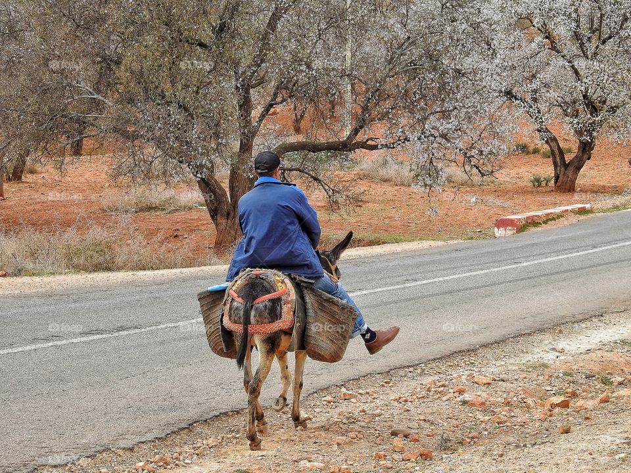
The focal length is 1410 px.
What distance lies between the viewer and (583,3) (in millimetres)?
50594

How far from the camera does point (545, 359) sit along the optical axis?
15203mm

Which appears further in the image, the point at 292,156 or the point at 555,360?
the point at 292,156

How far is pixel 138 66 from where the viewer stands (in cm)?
2700

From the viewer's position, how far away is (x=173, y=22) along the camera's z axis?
90.3 feet

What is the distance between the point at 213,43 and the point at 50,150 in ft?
15.6

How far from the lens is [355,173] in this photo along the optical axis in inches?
2699

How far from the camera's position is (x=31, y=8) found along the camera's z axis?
29547 mm

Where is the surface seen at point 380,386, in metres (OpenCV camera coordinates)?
(0.63, 1.44, 13.52)

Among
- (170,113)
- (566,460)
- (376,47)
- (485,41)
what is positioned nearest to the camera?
(566,460)

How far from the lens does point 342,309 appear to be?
10.6 meters

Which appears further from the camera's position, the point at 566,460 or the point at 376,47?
the point at 376,47

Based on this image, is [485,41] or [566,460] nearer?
[566,460]

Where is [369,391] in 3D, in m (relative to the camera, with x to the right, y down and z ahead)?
(0.51, 1.46, 13.21)

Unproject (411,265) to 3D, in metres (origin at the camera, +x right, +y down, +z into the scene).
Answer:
(1.75, 0.52, 25.62)

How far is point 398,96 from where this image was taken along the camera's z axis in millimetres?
33750

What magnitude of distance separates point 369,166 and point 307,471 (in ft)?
197

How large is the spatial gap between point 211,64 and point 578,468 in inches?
825

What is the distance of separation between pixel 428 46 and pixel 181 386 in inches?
821

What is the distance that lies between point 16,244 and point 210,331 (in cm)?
1841

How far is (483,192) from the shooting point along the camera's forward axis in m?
58.9

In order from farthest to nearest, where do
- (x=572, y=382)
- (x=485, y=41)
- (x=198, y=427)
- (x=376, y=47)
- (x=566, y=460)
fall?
(x=485, y=41)
(x=376, y=47)
(x=572, y=382)
(x=198, y=427)
(x=566, y=460)

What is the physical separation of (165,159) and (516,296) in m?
11.0
